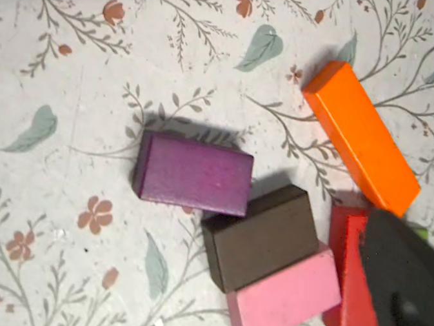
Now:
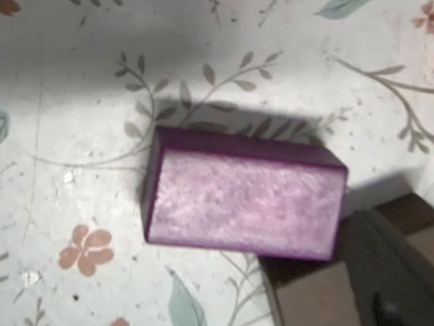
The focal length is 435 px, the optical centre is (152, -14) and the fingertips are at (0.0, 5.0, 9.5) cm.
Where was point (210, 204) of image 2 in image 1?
[177, 175]
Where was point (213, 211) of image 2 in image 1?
[178, 180]
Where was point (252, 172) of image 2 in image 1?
[200, 156]
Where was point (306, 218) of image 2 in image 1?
[231, 187]
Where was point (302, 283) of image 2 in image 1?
[229, 231]
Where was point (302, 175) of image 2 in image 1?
[228, 159]
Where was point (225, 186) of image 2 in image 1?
[184, 166]
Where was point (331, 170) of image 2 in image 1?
[244, 157]
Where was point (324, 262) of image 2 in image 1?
[241, 217]
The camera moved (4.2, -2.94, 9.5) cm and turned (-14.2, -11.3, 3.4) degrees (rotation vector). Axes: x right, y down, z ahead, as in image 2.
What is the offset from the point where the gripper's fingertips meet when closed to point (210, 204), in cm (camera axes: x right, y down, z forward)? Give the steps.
In image 1: (177, 175)
Lens distortion: small
Corrected for the turn = (177, 175) rotated by (14.2, 11.3, -3.4) degrees = (268, 57)
Parallax in y = 57 - 204 = -147 px
Pixels from centre = 57 - (-14) = 71 px
Depth = (focal length × move down - pixels from centre × move ahead) / parallax = (435 × (-2.94) - 71 × 9.5) / (-147) = (-1278.9 - 674.5) / (-147) = -1953.4 / (-147) = 13.3 cm
Right of the camera ≈ 1.8 cm
Down from the camera ≈ 6.3 cm
Offset = (right, down, depth) - fingertips = (1.8, 6.3, 13.3) - (0.0, 5.0, 9.5) = (1.8, 1.3, 3.8) cm
If I closed now, would that point be between the fingertips? no
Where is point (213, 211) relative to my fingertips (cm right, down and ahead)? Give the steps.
In image 1: (178, 180)
Lens distortion: small
Corrected for the turn = (178, 180) rotated by (14.2, 11.3, -3.4) degrees = (269, 61)
Parallax in y = 61 - 211 = -150 px
Pixels from centre = 61 - (-14) = 75 px
Depth = (focal length × move down - pixels from centre × move ahead) / parallax = (435 × (-2.94) - 75 × 9.5) / (-150) = (-1278.9 - 712.5) / (-150) = -1991.4 / (-150) = 13.3 cm
Right of the camera ≈ 1.8 cm
Down from the camera ≈ 6.4 cm
Offset = (right, down, depth) - fingertips = (1.8, 6.4, 13.3) - (0.0, 5.0, 9.5) = (1.8, 1.4, 3.8) cm
If I closed now, would that point be between the fingertips? no
